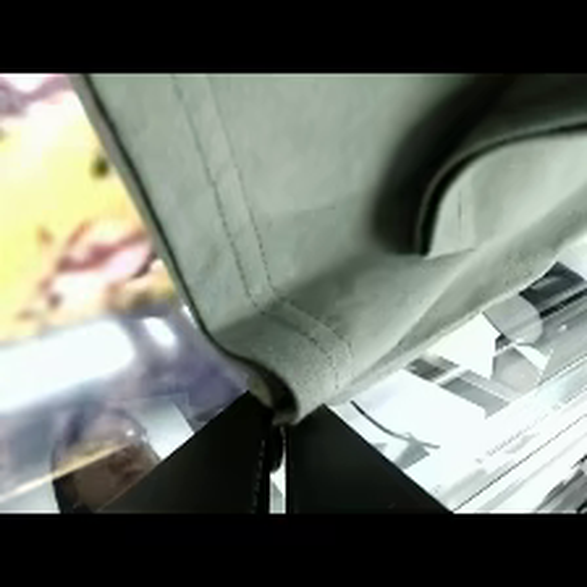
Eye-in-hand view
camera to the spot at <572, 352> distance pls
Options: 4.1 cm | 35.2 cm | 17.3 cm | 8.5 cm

35.2 cm

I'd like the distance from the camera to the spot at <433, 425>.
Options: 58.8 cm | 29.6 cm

29.6 cm

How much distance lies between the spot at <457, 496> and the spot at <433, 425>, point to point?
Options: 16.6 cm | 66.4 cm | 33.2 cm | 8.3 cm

8.3 cm

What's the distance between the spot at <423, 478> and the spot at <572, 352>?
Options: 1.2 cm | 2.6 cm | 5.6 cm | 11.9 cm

11.9 cm

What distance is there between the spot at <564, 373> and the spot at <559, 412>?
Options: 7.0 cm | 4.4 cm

4.4 cm

